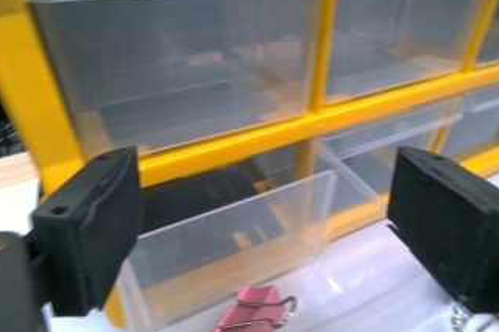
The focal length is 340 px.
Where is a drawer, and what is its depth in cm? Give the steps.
Position in the image: (180, 53)
Edges: (55, 67), (307, 67)
Size in pixels = 307 - 55 = 252 px
True size ≈ 11.1 cm
Depth = focal length · true size / size in pixels = 340 · 11.1 / 252 = 15.0 cm
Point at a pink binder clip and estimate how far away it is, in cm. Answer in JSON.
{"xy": [259, 315], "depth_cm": 18.7}
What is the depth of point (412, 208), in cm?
9.1
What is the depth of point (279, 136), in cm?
17.9
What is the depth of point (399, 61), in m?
0.197
